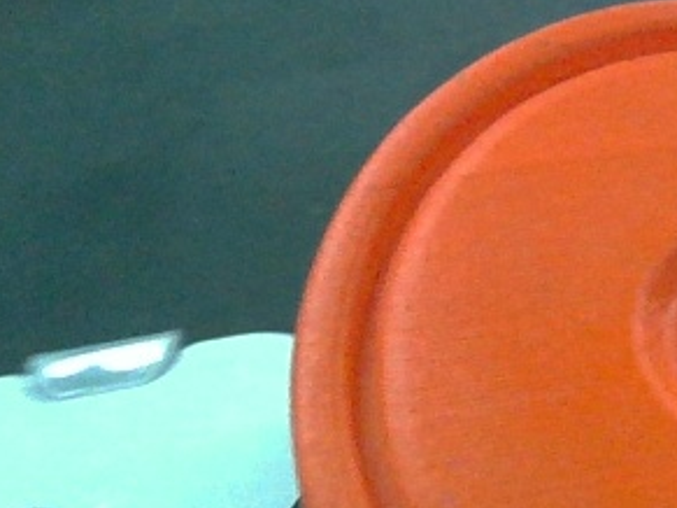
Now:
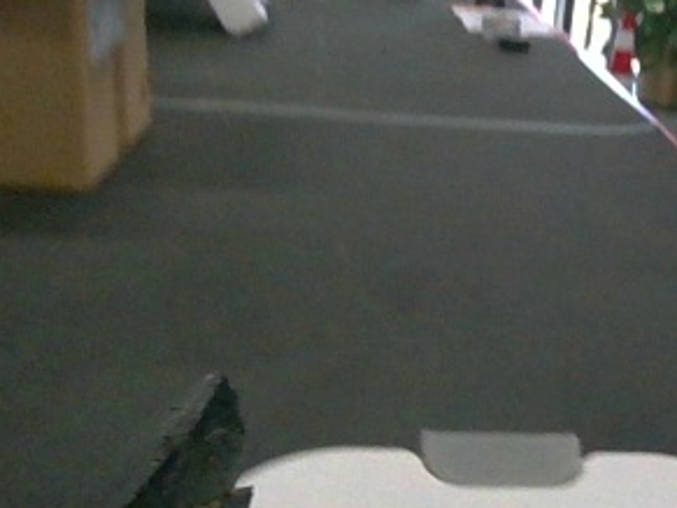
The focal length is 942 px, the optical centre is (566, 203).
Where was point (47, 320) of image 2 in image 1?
[170, 48]
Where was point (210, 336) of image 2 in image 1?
[332, 42]
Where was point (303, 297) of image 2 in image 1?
out of view
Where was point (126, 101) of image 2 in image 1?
out of view
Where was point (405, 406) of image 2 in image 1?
hidden
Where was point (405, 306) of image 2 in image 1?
out of view
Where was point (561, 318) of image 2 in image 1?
out of view
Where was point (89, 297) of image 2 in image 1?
[202, 24]
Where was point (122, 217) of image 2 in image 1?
out of view
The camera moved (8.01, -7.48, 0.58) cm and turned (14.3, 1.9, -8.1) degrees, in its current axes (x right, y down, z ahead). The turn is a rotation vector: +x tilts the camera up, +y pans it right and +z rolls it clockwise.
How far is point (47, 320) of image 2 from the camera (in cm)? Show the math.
Same point in image 1: (170, 48)
Lens distortion: small
Without the rotation = (170, 48) rotated by (-14.3, -1.9, 8.1) degrees = (149, 227)
Parallax in x = 149 - 47 = 102 px
Pixels from centre = 149 - 566 = -417 px
Depth = (focal length · move right - pixels from centre · move ahead) / parallax = (942 · 8.01 - (-417) · 0.58) / 102 = (7545.42 - (-241.86)) / 102 = 7787.28 / 102 = 76.3 cm
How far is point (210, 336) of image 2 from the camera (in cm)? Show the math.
Same point in image 1: (332, 42)
Lens distortion: small
Without the rotation = (332, 42) rotated by (-14.3, -1.9, 8.1) degrees = (311, 244)
Parallax in x = 311 - 210 = 101 px
Pixels from centre = 311 - 566 = -255 px
Depth = (focal length · move right - pixels from centre · move ahead) / parallax = (942 · 8.01 - (-255) · 0.58) / 101 = (7545.42 - (-147.9)) / 101 = 7693.32 / 101 = 76.2 cm
